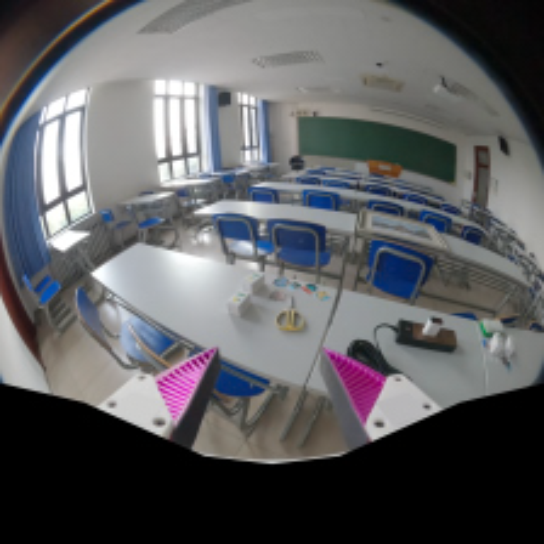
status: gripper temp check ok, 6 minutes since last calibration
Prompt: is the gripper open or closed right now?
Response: open

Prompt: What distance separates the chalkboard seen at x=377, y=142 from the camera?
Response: 4.96 m

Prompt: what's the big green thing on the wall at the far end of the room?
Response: it's a chalkboard.

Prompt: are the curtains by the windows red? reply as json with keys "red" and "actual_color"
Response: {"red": false, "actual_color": "blue"}

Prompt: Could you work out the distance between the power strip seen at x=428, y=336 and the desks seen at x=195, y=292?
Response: 0.79 m

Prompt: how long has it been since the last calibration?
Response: it's been 6 minutes since the last calibration.

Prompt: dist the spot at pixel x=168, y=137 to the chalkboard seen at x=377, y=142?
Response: 5.68 m

